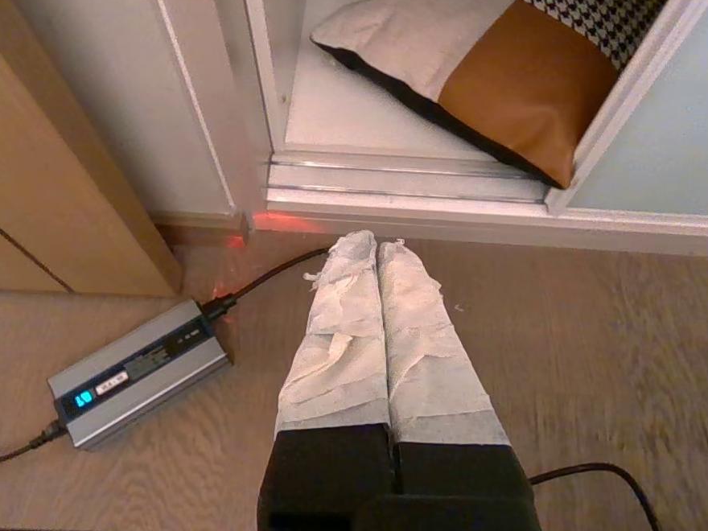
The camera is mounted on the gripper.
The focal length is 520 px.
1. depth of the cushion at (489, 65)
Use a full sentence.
The distance from the camera to the cushion at (489, 65) is 68.5 centimetres.
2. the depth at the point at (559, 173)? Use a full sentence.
The distance from the camera to the point at (559, 173) is 66.5 centimetres.
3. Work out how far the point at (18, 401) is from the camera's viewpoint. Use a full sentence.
From the lens, the point at (18, 401) is about 67.1 centimetres away.
